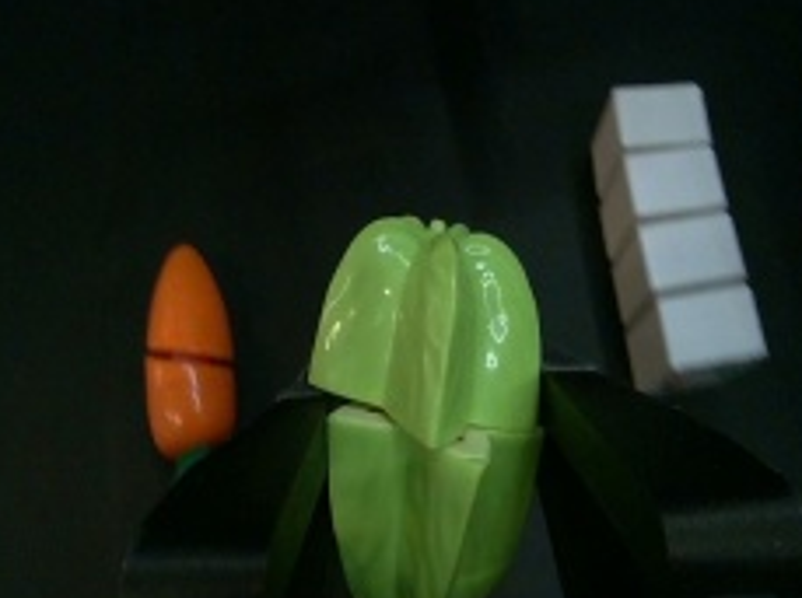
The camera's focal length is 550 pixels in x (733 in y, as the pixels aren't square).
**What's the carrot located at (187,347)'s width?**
3.3 cm

